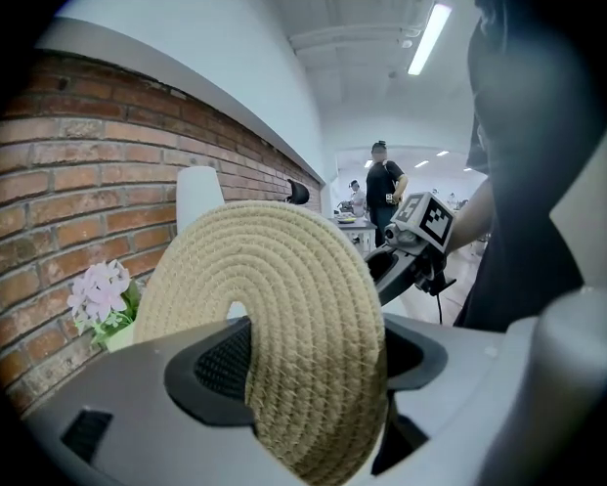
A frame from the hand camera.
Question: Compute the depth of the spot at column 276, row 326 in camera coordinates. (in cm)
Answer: 6.9

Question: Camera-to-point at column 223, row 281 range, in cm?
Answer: 8.0

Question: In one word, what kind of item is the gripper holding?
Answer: Coaster

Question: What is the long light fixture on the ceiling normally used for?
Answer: It is normally used to illuminate the room.

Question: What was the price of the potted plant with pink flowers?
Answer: The price of the plant cannot be determined from the photo.

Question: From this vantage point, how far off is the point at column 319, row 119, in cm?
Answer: 227.0

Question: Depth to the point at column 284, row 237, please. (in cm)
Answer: 8.0

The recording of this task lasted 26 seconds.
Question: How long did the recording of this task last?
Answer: The recording of this task lasted 26 seconds.

